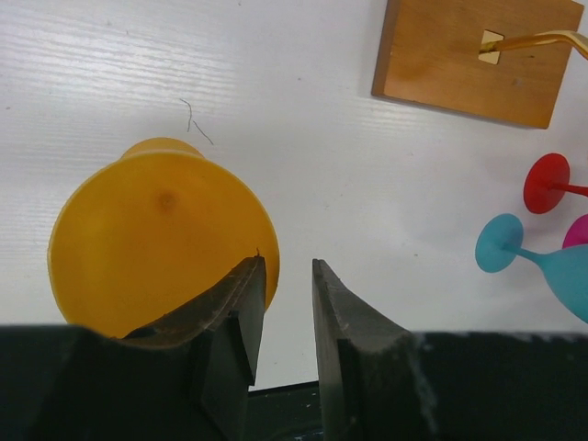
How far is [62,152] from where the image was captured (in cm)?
25.4

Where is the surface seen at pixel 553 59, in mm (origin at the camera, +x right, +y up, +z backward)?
(256, 165, -357)

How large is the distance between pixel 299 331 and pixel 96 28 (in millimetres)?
306

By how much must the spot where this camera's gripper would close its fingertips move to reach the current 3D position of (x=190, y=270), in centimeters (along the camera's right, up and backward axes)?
(-4.4, -0.5, -1.4)

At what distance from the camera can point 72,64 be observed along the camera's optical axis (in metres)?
0.242

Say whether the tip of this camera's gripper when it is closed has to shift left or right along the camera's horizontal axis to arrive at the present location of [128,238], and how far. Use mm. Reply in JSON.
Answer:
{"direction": "left", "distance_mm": 66}

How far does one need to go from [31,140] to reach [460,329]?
481 millimetres

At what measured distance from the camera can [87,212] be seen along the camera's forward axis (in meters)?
0.133

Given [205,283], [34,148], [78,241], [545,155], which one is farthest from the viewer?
[545,155]

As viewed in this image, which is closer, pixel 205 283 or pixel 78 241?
pixel 78 241

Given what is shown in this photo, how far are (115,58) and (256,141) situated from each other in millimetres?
116

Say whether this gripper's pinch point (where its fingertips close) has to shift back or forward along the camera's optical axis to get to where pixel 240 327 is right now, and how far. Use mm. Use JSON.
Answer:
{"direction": "back", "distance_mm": 55}

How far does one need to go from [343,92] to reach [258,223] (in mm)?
205

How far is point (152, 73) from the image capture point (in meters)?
0.260

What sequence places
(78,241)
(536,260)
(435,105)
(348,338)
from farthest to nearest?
(536,260)
(435,105)
(78,241)
(348,338)

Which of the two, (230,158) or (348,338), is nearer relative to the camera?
(348,338)

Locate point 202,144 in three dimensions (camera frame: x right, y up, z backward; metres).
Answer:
(-0.076, 0.063, -0.286)

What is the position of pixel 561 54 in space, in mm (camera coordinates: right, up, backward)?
(266, 171, -359)

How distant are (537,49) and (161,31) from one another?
34.5 centimetres

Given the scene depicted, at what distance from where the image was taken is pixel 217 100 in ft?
0.917

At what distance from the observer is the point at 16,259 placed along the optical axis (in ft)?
0.864

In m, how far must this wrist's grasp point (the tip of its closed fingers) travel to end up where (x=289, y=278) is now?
0.200

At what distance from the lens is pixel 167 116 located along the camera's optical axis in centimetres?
27.1

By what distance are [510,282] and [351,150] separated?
29.6 centimetres

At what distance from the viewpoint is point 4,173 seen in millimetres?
246

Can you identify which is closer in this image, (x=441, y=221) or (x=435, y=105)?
(x=435, y=105)

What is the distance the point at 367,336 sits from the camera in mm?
71
